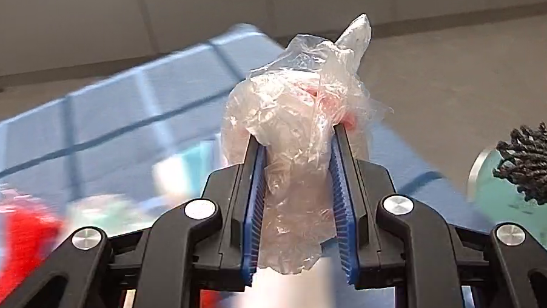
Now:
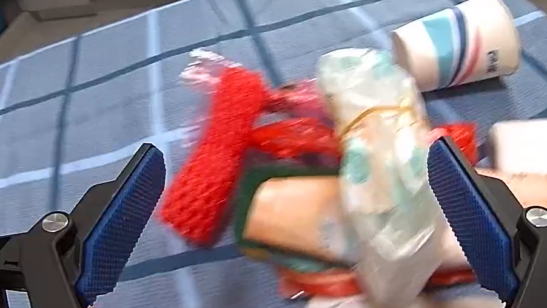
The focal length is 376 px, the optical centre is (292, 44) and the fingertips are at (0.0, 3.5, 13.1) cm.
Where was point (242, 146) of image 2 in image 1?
[27, 268]
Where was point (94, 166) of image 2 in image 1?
out of view
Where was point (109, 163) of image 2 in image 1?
out of view
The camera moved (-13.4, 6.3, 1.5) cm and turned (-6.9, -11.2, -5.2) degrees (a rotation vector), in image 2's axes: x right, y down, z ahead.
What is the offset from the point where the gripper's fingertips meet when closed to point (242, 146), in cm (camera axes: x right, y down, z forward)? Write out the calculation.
Same point in image 1: (27, 268)
Lens distortion: too large to triangulate
Estimated depth ≈ 22.0 cm
Right of the camera ≈ -3.1 cm
Down from the camera ≈ 6.1 cm
Offset = (right, down, depth) - fingertips = (-3.1, 6.1, 22.0) - (0.0, 3.5, 13.1) = (-3.1, 2.6, 8.9) cm
Would the fingertips close on that exact spot? no
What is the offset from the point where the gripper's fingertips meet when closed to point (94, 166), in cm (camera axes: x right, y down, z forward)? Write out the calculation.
Same point in image 1: out of view, so can't triangulate
Estimated depth ≈ 26.3 cm
Right of the camera ≈ -16.1 cm
Down from the camera ≈ 9.9 cm
Offset = (right, down, depth) - fingertips = (-16.1, 9.9, 26.3) - (0.0, 3.5, 13.1) = (-16.1, 6.4, 13.2) cm
Would the fingertips close on that exact spot? no
